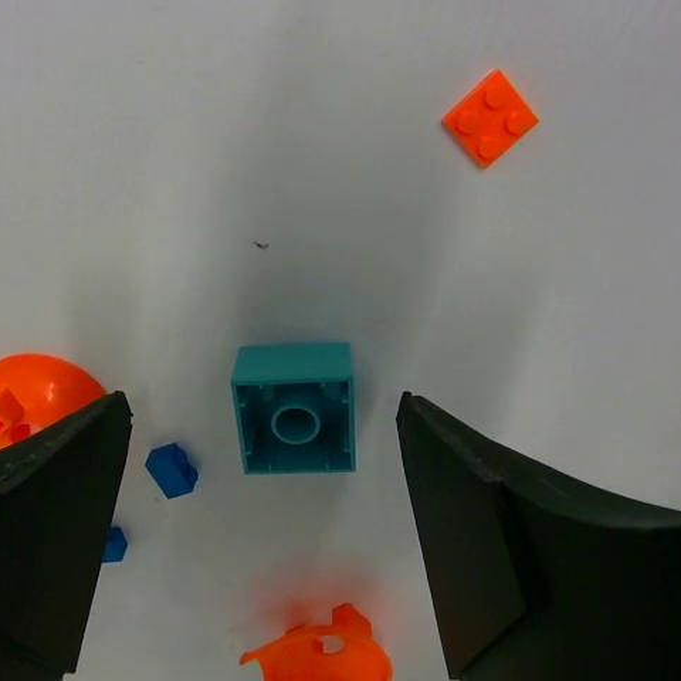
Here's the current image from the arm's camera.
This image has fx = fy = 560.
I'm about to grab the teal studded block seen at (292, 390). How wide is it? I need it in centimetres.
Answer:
roughly 3.1 centimetres
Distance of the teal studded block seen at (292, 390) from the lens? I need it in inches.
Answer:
roughly 5.8 inches
